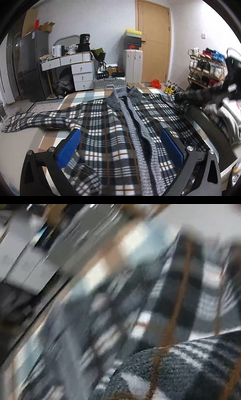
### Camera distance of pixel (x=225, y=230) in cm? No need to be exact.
87 centimeters or so.

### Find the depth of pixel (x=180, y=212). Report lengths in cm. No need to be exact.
110 centimeters.

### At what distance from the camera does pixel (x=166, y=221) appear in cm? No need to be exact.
Depth: 114 centimeters.

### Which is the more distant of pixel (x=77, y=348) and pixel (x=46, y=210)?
Pixel (x=46, y=210) lies farther out.

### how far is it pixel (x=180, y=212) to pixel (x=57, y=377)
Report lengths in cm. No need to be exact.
About 99 centimeters apart.

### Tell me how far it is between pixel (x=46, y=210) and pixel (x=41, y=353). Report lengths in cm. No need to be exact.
I get 97 centimeters.

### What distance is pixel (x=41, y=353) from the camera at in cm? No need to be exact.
Its depth is about 57 centimeters.

